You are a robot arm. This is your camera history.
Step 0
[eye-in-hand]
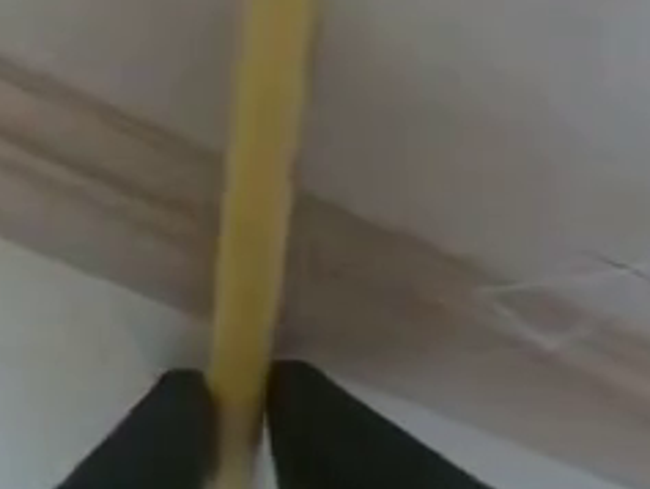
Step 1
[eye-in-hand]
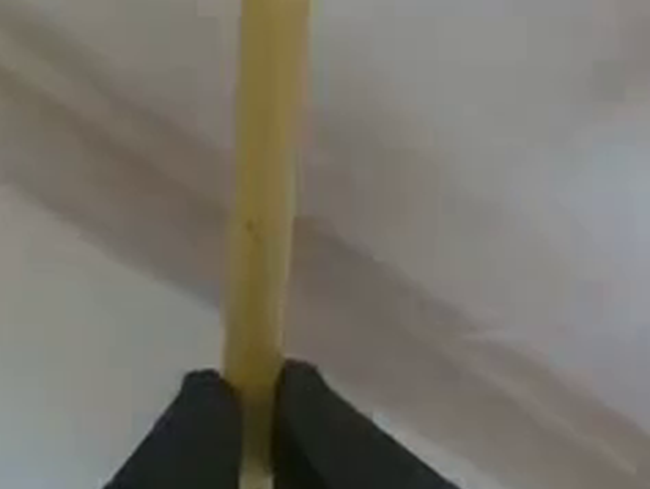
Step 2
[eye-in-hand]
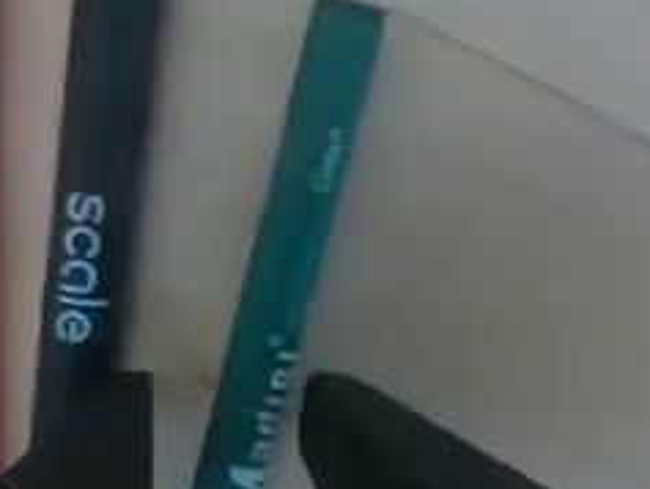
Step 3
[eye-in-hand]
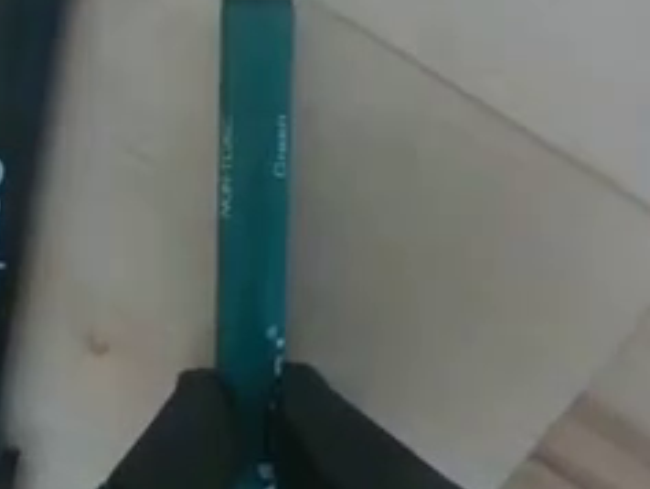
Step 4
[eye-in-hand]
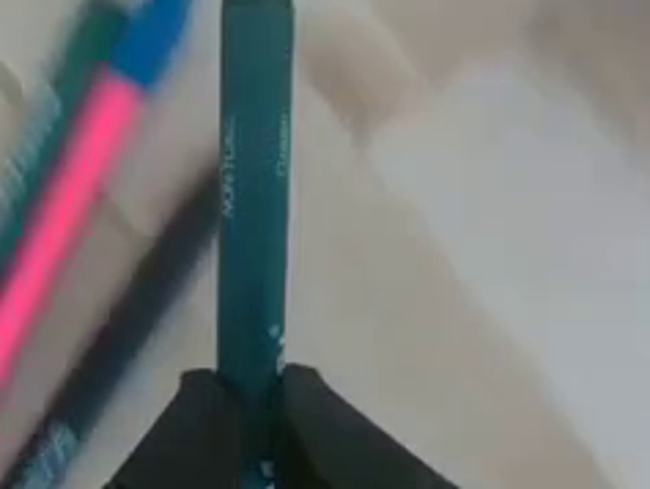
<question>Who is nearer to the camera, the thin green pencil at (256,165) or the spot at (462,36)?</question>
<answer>In the comparison between the thin green pencil at (256,165) and the spot at (462,36), the closer to the camera is the thin green pencil at (256,165).</answer>
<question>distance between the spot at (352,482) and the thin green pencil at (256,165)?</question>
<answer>In the real scene, the spot at (352,482) and the thin green pencil at (256,165) are separated by 3.5 cm, point to point.</answer>
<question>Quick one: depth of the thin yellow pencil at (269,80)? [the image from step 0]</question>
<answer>Measured from the camera, the thin yellow pencil at (269,80) is 8.9 cm away.</answer>
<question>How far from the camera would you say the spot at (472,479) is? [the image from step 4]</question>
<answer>In camera coordinates, the spot at (472,479) has a depth of 18.6 cm.</answer>
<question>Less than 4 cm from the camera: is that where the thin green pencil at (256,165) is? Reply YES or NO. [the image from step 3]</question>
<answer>NO</answer>
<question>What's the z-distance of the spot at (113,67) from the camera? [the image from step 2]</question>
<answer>The spot at (113,67) sits 9.3 cm from the camera.</answer>
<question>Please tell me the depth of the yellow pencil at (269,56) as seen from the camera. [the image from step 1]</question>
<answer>The camera is separated from the yellow pencil at (269,56) by 11.9 cm.</answer>
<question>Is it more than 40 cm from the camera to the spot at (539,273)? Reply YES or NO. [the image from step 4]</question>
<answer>NO</answer>
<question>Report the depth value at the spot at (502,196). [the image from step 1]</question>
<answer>From the look of it, the spot at (502,196) is 13.1 cm from the camera.</answer>
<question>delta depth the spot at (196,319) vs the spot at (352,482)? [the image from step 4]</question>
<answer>The difference in camera distance, the spot at (196,319) minus the spot at (352,482), is 9.6 cm.</answer>
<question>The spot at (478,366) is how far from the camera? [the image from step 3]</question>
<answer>Looking through the camera, the spot at (478,366) is about 10.3 cm away.</answer>
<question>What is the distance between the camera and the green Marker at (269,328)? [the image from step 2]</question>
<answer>The green Marker at (269,328) lies at roughly 9.8 cm from the camera.</answer>
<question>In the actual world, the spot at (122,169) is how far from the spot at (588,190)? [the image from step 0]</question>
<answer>The direct distance between the spot at (122,169) and the spot at (588,190) works out to 4.9 cm.</answer>
